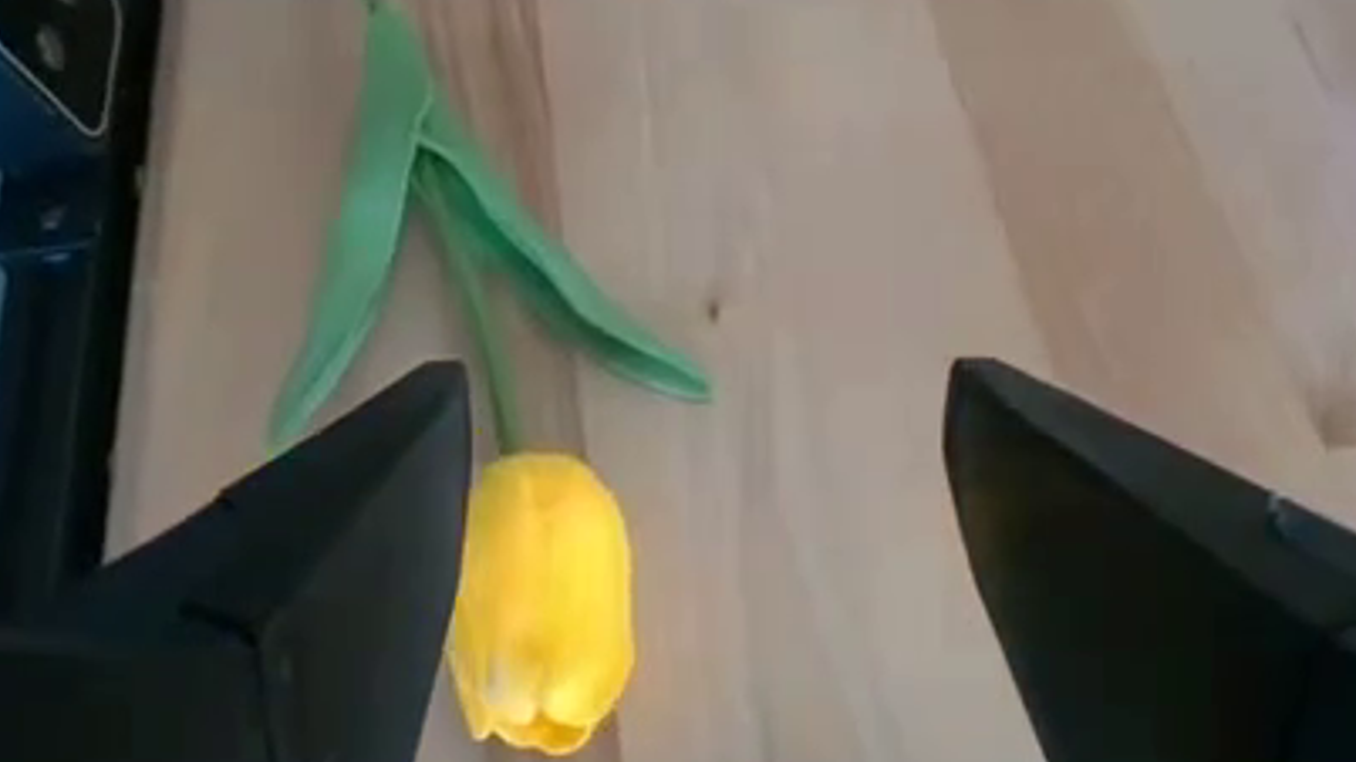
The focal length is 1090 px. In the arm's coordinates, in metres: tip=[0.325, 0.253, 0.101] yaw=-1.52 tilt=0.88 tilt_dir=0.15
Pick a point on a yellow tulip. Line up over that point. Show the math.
Yellow tulip: pixel (538, 642)
Going straight down, the gripper lands at: (740, 610)
Gap right in the picture ≈ -0.032 m
Gap up in the picture ≈ -0.009 m
Picture right, in the arm's axes = (cos(yaw), sin(yaw)) = (cos(-1.52), sin(-1.52)) = (0.051, -0.999)
Picture up, in the arm's axes = (-sin(yaw), cos(yaw)) = (0.999, 0.051)
Move = gap right × picture right + gap up × picture up = -0.032 × (0.051, -0.999) + (-0.009) × (0.999, 0.051) = (-0.011, 0.032) m
Target = tip + move = (0.325, 0.253) + (-0.011, 0.032) = (0.314, 0.285) m
Length of the move = √((-0.011)² + 0.032²) = 0.034 m
Already lined up (within 0.02 m)? 0.034 ≥ 0.02, so no
